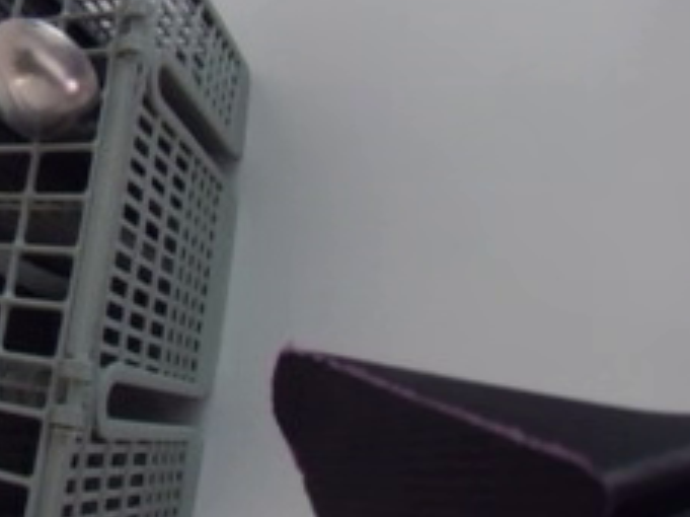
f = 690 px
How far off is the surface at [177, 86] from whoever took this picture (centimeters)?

Depth: 21.9 centimeters.

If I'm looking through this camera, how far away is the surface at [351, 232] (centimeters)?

Somewhere near 27.9 centimeters.

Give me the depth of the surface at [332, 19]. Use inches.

Maybe 12.0 inches.

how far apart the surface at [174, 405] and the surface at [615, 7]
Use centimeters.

About 25.3 centimeters, straight-line.

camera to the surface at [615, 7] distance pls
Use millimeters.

I'd estimate 286 millimeters.

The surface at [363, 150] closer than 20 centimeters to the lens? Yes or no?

no

